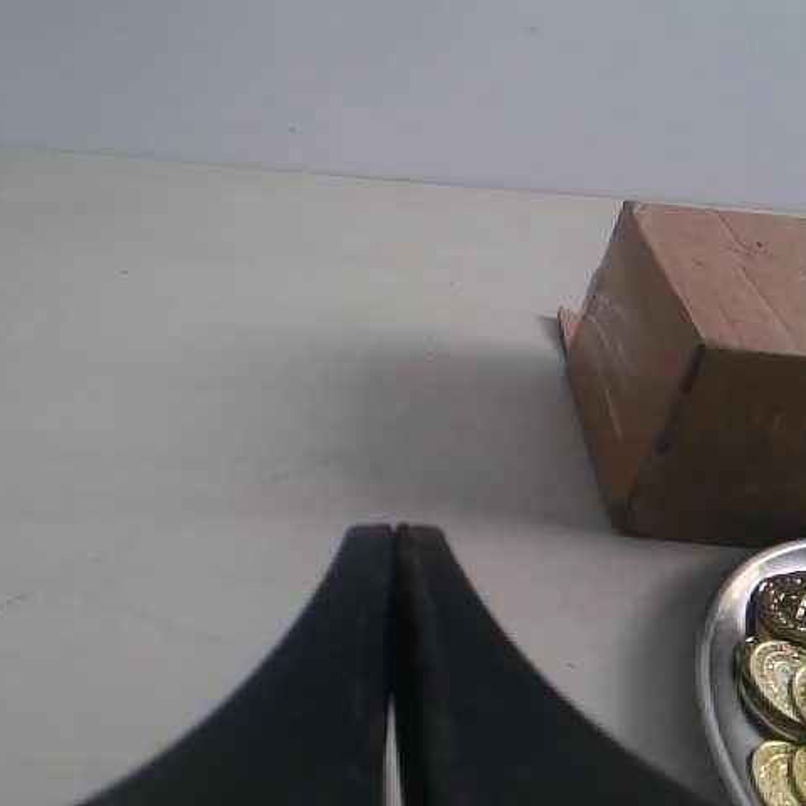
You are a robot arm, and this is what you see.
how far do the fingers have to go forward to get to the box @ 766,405 7.7 inches.
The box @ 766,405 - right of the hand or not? Yes.
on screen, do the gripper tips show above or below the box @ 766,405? Below.
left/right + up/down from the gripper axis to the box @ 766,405 Right 5.6 inches; down 2.2 inches.
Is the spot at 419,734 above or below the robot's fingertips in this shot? Below.
